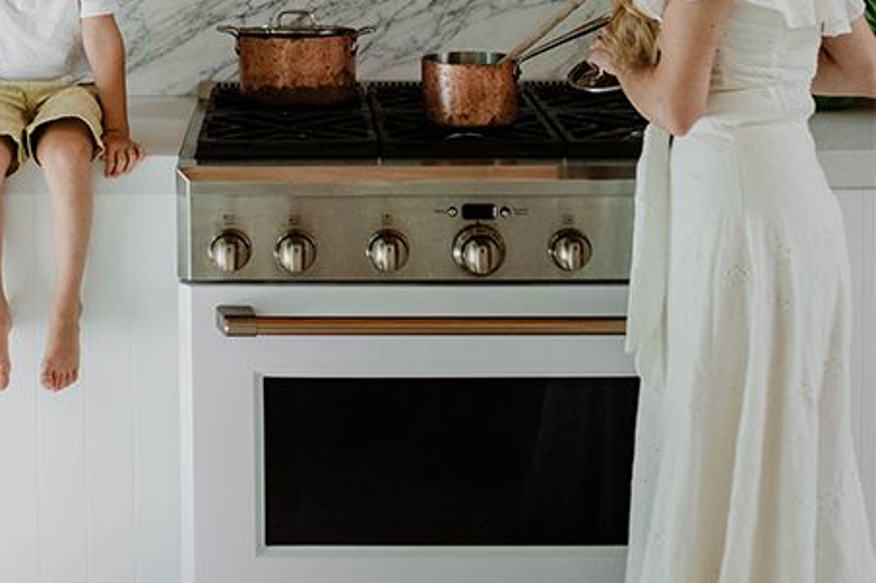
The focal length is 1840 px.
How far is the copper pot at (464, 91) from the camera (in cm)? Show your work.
Opposite edges: (420, 89), (518, 89)
Actual size ≈ 15.2 cm
Size in pixels = 518 − 420 = 98 px
Distance from the camera = focal length × actual size / size in pixels = 1840 × 15.2 / 98 = 285.4 cm
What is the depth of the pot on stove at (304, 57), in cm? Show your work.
Opposite edges: (218, 28), (372, 28)
Actual size ≈ 25.5 cm
Size in pixels = 372 − 218 = 154 px
Distance from the camera = focal length × actual size / size in pixels = 1840 × 25.5 / 154 = 304.7 cm
